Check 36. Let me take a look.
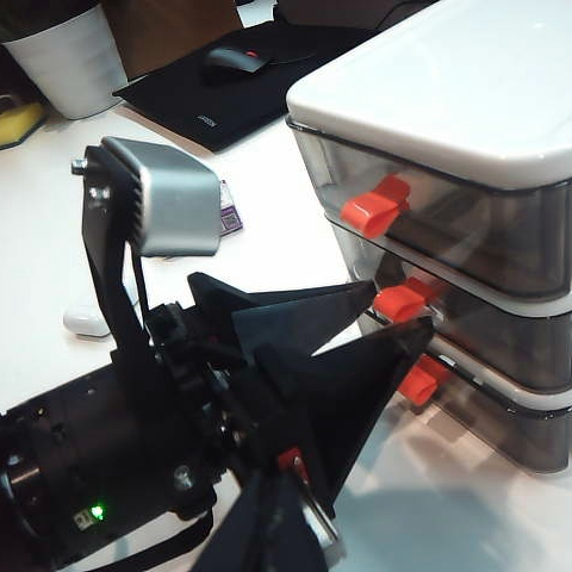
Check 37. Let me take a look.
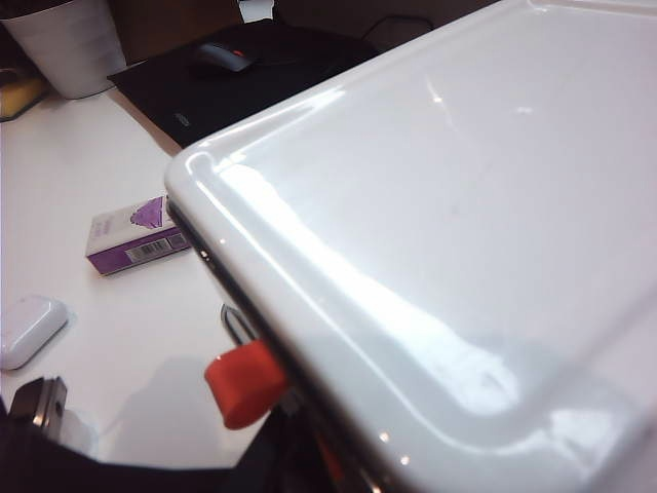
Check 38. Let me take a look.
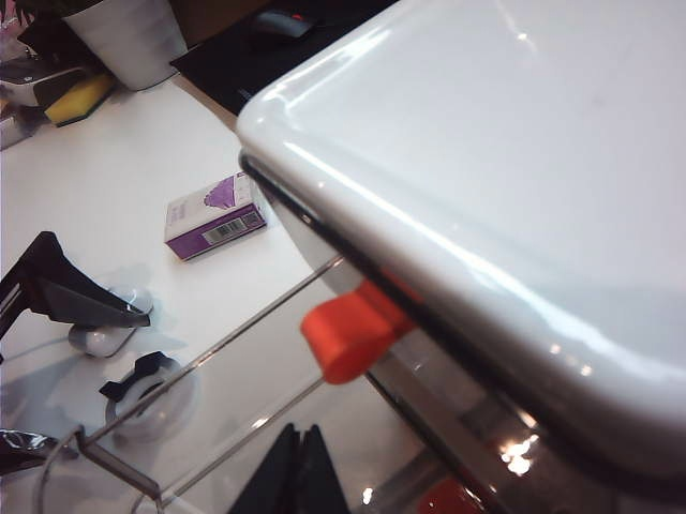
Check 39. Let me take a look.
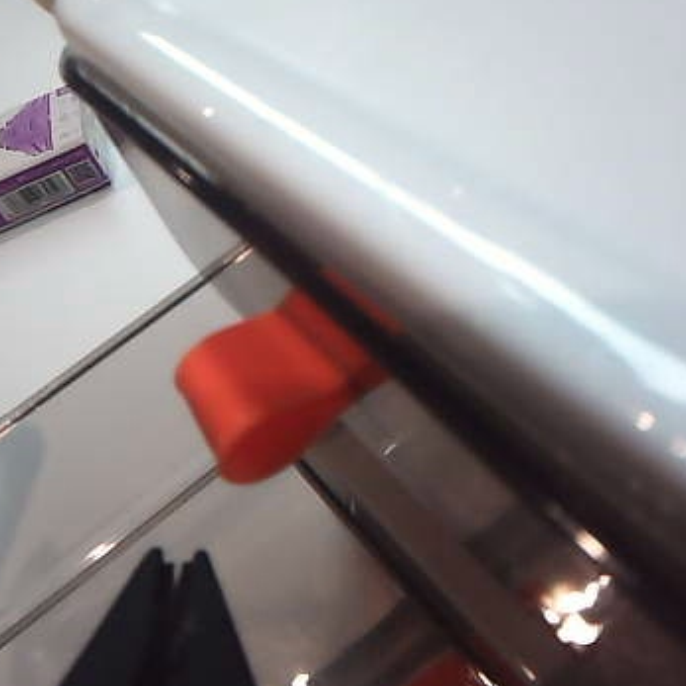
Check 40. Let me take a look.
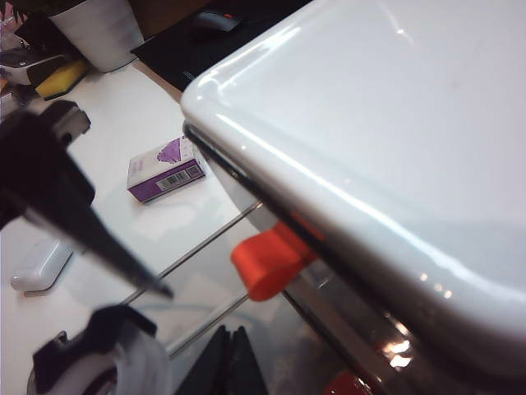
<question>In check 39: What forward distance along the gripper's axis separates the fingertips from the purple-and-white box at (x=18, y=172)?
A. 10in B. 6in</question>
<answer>A</answer>
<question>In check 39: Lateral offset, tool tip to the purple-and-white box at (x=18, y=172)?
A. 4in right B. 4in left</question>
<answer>B</answer>
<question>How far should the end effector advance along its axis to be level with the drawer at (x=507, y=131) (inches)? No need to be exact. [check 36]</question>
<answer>4in</answer>
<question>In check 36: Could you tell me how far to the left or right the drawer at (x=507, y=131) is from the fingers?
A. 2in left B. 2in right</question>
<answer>B</answer>
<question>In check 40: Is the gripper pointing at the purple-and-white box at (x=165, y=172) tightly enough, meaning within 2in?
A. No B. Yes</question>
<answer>A</answer>
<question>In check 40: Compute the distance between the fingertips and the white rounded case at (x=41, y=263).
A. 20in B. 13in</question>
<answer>B</answer>
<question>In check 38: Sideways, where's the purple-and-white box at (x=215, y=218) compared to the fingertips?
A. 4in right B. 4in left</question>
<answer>B</answer>
